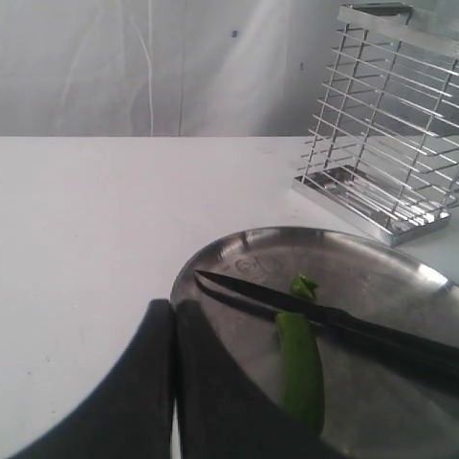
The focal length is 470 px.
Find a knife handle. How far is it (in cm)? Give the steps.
Location: (430, 358)
Edges: (398, 360), (407, 333)
Size in pixels = sqrt((407 - 398)**2 + (360 - 333)**2) = 28 px
Actual size ~ 2.2 cm
Distance = focal length * actual size / size in pixels = 470 * 2.2 / 28 = 36.9 cm
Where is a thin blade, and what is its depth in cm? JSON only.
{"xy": [275, 298], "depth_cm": 39.2}
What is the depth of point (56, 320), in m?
0.369
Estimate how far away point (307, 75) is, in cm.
78.4
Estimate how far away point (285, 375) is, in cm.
32.2
